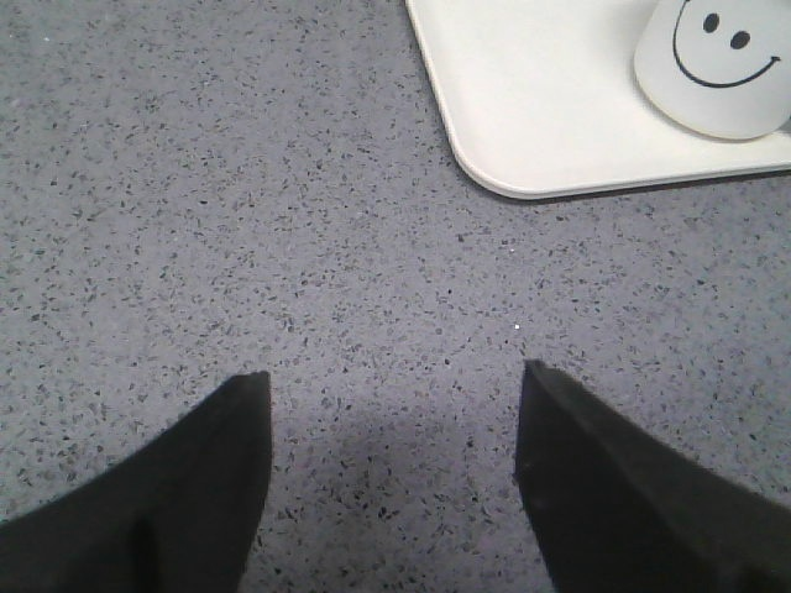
The white mug lies to the gripper's right.
In the wrist camera image, the vertical offset of the white mug from the gripper's pointing line is 0.06 meters up.
Looking down the gripper's axis, the fingertips are behind the white mug by 0.20 meters.
